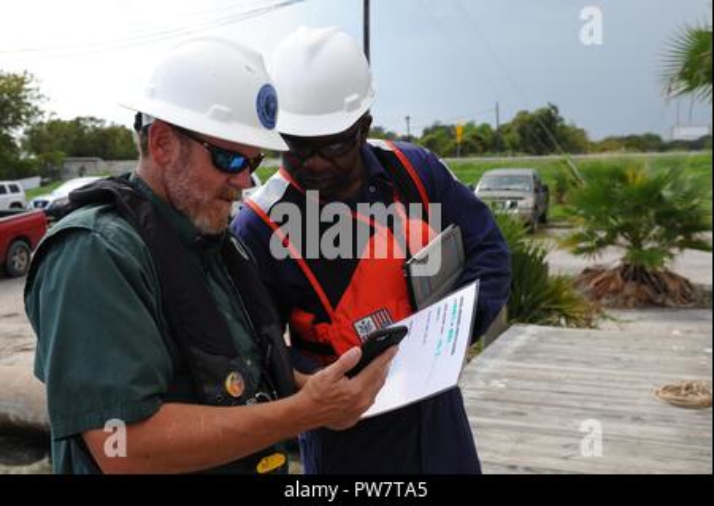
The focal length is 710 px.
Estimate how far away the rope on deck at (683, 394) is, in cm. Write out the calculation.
Endpoints: (655, 394), (711, 394)
Real size ≈ 33.8 cm
Size in the image = 711 − 655 = 56 px
Depth = focal length × real size / size in the image = 710 × 33.8 / 56 = 428.5 cm
